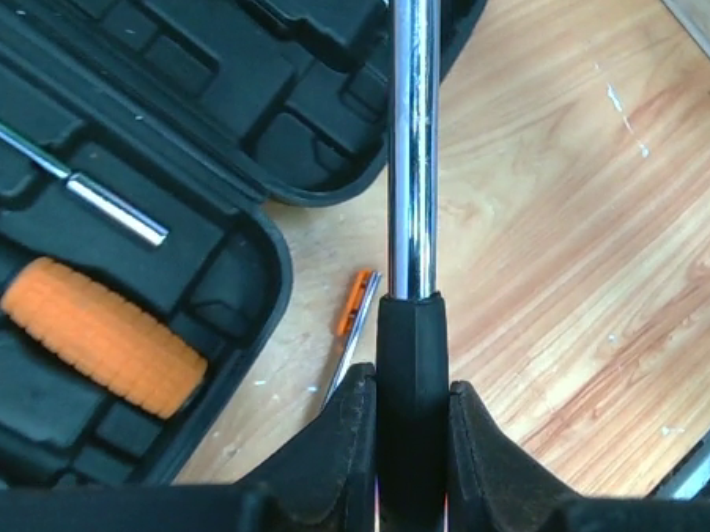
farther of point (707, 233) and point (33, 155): point (707, 233)
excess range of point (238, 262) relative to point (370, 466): 0.150 m
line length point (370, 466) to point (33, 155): 0.169 m
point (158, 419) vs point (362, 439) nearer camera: point (362, 439)
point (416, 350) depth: 0.123 m
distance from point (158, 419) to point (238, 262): 0.063 m
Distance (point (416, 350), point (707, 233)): 0.275 m
